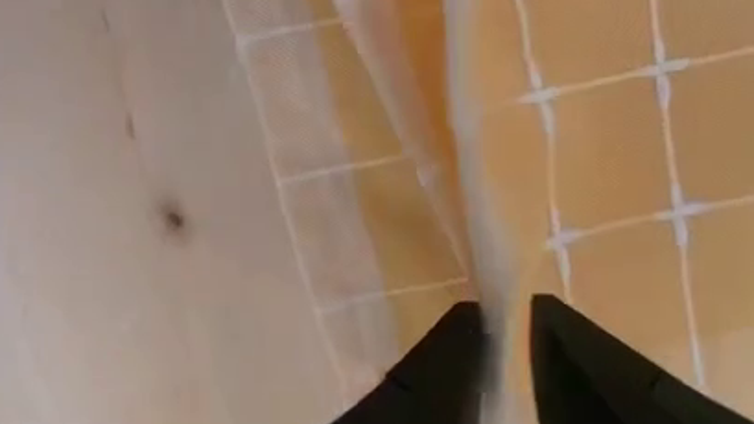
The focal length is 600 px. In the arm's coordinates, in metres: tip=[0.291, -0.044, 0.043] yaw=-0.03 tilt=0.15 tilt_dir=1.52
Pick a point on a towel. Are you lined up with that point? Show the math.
Towel: at (480, 251)
Going straight down, the gripper lands at: (491, 272)
Offset right in the image ≈ -0.002 m
Offset up in the image ≈ 0.006 m
Image right, in the arm's axes = (cos(yaw), sin(yaw)) = (cos(-0.03), sin(-0.03)) = (1.000, -0.030)
Image up, in the arm's axes = (-sin(yaw), cos(yaw)) = (0.030, 1.000)
Move = offset right × image right + offset up × image up = -0.002 × (1.000, -0.030) + 0.006 × (0.030, 1.000) = (-0.002, 0.006) m
New position = tip + move = (0.291, -0.044) + (-0.002, 0.006) = (0.289, -0.038) m
Distance to move = √((-0.002)² + 0.006²) = 0.006 m
Lined up (within 0.02 m)? 0.006 < 0.02, so yes
